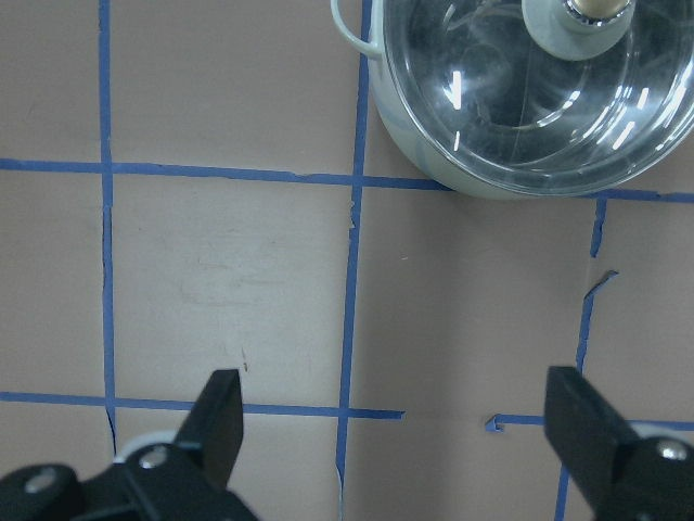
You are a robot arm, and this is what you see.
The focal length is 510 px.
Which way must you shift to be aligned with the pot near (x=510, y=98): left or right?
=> right
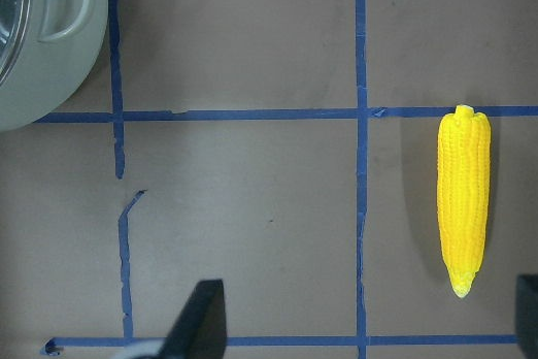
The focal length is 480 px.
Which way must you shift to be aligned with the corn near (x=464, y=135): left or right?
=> right
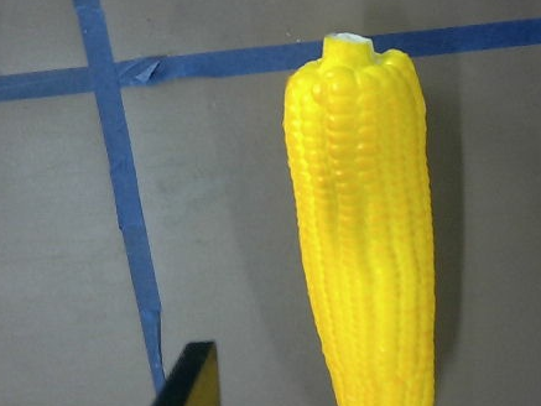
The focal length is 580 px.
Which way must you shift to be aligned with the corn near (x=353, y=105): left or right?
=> left
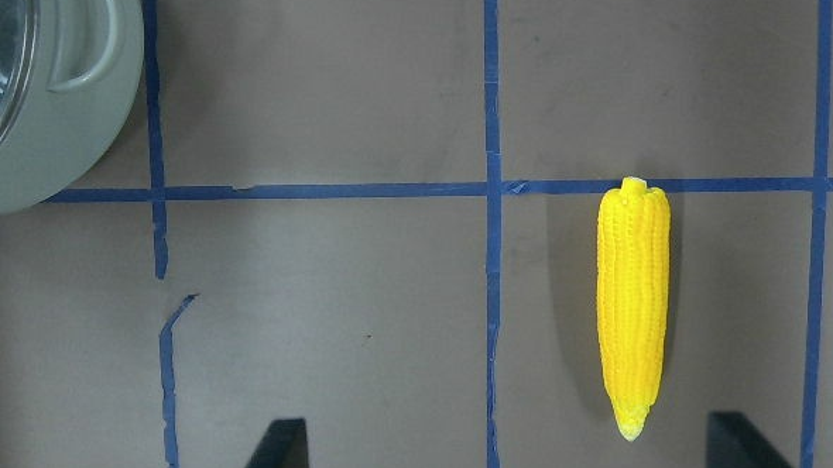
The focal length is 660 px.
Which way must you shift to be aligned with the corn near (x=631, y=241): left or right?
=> right
